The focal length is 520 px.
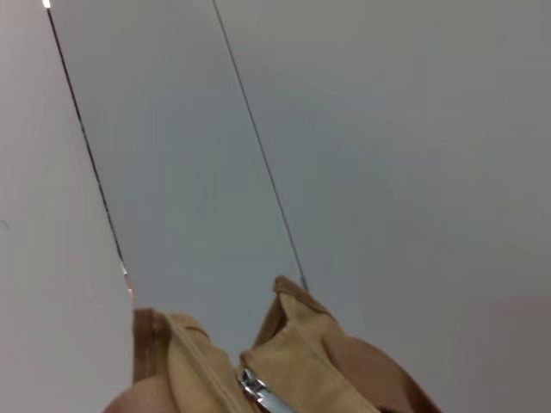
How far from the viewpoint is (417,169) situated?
46.4 centimetres

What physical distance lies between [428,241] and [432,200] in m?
0.037

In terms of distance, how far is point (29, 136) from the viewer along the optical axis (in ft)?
2.602

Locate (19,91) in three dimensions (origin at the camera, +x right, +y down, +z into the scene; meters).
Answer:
(-0.398, -0.176, 0.799)

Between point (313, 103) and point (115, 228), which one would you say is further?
point (115, 228)

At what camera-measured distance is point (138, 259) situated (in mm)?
782

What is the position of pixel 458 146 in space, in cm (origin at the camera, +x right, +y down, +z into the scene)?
(14.7, -5.1, 43.7)

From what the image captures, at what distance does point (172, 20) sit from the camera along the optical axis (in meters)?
0.661

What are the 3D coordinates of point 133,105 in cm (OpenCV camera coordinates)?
(-20.9, -14.5, 74.2)

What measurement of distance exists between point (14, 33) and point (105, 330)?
0.482m

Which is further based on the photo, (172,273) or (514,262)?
(172,273)

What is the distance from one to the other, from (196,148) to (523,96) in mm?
395

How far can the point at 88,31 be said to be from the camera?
795mm

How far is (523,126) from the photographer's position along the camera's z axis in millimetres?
400

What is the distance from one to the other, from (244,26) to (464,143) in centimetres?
28.4

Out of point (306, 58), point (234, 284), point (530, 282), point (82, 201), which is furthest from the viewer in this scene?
point (82, 201)

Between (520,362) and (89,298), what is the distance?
59.8 centimetres

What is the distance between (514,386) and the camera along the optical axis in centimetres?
43.4

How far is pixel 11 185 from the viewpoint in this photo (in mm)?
762

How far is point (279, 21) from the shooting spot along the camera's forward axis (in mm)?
547

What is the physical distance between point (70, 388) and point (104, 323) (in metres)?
0.098

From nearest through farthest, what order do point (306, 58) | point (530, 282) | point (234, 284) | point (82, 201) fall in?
point (530, 282)
point (306, 58)
point (234, 284)
point (82, 201)
